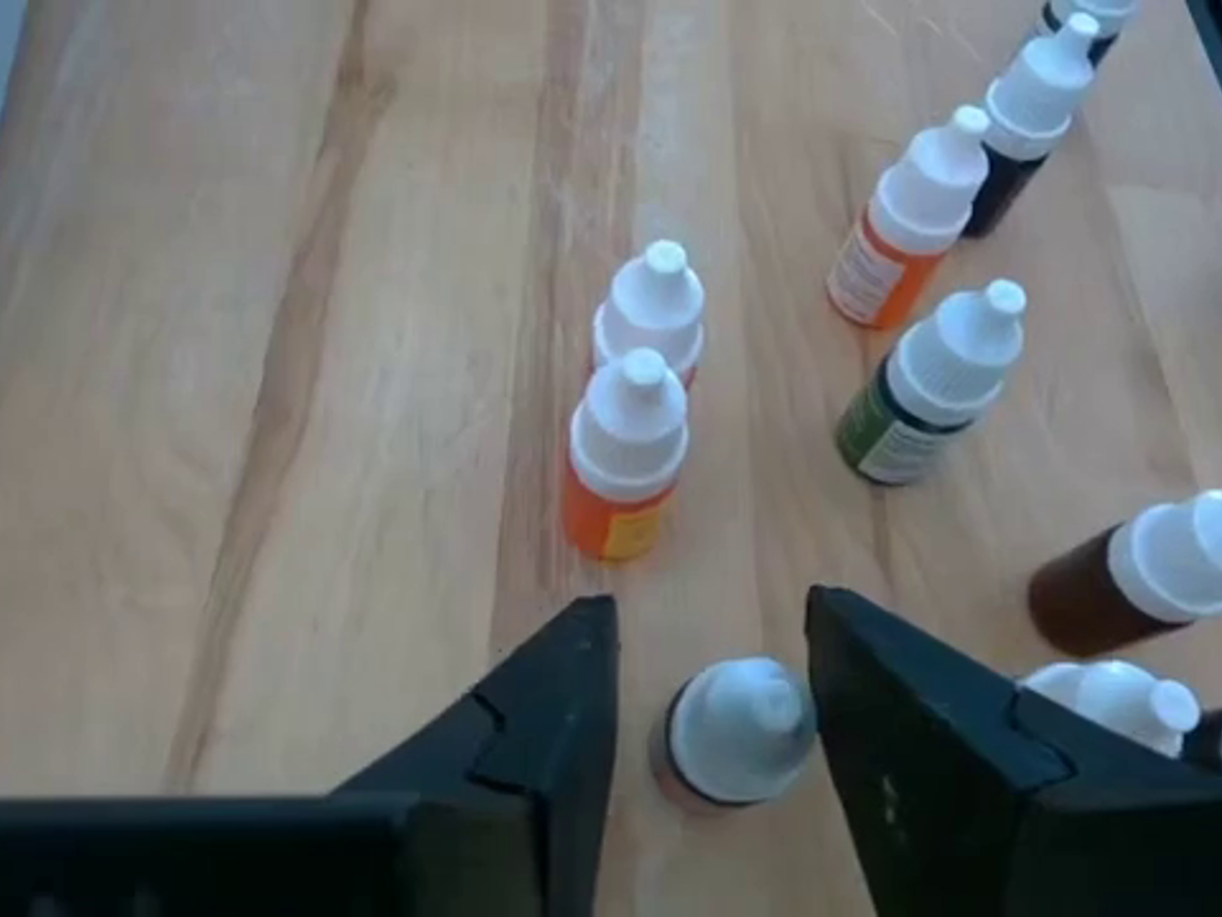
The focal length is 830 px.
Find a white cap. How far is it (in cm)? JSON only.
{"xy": [650, 317], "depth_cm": 12.3}
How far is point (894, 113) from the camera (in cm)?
21.0
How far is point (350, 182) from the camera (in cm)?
18.1
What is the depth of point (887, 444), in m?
0.150
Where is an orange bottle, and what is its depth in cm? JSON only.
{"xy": [627, 431], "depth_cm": 11.5}
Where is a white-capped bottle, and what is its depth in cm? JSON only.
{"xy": [933, 390], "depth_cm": 13.5}
